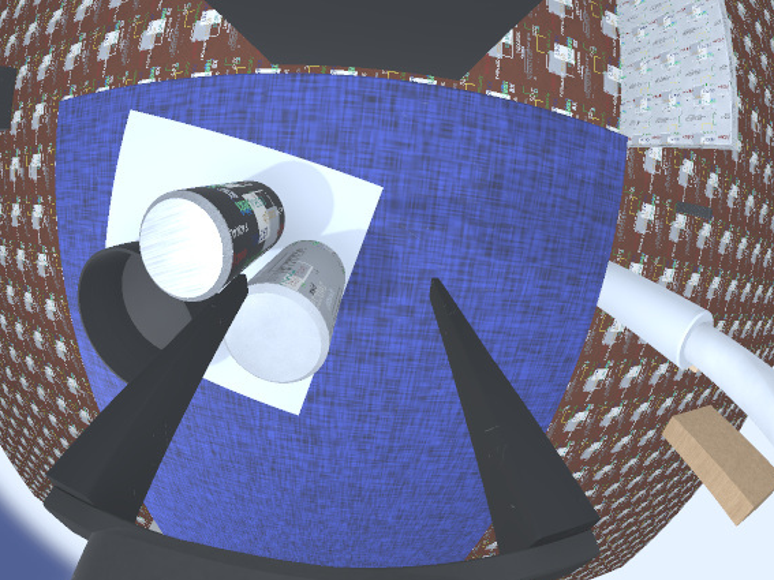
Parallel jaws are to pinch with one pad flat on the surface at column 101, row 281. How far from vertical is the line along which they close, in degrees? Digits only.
83
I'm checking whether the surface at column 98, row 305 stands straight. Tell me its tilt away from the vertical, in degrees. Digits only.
6
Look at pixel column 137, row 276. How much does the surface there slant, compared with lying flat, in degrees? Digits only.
0
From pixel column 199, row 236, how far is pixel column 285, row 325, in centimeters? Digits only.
6.8
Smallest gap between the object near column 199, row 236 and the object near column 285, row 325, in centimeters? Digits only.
0.8
